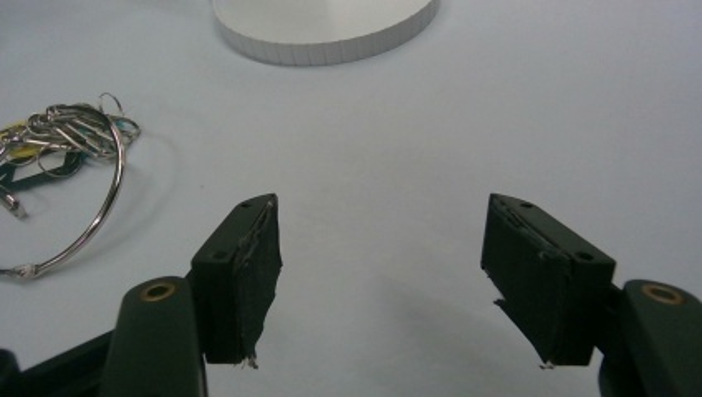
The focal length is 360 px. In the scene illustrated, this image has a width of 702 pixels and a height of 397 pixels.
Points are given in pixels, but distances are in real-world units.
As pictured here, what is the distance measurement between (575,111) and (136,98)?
25.7cm

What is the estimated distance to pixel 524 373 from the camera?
0.121 m

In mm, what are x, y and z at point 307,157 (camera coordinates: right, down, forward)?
(-22, -21, 185)

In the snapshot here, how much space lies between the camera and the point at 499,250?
8.8cm

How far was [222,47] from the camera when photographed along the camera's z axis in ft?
0.823

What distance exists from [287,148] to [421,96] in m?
0.081

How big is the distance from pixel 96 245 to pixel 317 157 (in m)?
0.110

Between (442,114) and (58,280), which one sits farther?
(442,114)

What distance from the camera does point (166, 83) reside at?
0.232 m

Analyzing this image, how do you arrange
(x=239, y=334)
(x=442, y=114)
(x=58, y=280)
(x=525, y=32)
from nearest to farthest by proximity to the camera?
(x=239, y=334) < (x=58, y=280) < (x=442, y=114) < (x=525, y=32)

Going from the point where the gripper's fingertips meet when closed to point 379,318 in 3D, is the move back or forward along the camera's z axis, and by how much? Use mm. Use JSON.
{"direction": "forward", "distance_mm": 24}

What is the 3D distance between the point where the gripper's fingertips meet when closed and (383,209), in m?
0.052

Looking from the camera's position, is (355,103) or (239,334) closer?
(239,334)

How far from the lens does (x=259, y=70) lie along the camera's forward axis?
0.760 feet

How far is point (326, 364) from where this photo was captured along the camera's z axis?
12.8 cm

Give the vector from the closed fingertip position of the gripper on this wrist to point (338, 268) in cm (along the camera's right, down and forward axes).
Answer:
(-1.4, 2.3, 3.6)

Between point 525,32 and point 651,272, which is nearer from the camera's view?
point 651,272

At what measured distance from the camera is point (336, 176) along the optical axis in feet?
0.580

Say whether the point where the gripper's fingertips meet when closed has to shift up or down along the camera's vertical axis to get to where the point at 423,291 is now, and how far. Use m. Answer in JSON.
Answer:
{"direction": "down", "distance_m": 0.030}

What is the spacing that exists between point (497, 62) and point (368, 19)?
0.086 meters

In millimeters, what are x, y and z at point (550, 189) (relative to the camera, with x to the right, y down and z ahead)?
(91, -4, 162)

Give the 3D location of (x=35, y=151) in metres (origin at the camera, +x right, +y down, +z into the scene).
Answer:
(-0.166, -0.025, 0.188)

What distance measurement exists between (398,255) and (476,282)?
3.2cm

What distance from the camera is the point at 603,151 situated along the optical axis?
172 mm

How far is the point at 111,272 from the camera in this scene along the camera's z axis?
0.513ft

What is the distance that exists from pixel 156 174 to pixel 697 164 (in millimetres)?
261

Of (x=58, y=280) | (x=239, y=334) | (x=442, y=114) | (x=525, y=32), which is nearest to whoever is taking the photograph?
(x=239, y=334)
